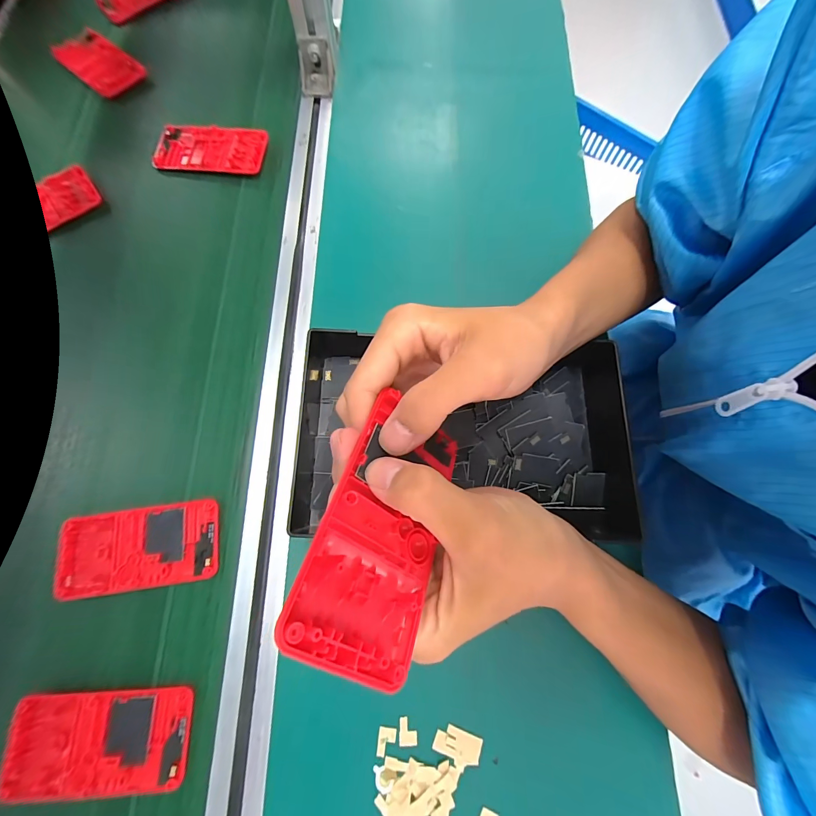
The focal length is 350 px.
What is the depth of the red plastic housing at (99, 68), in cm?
42.6
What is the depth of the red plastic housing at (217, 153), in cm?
39.6
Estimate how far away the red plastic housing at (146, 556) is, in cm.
28.6
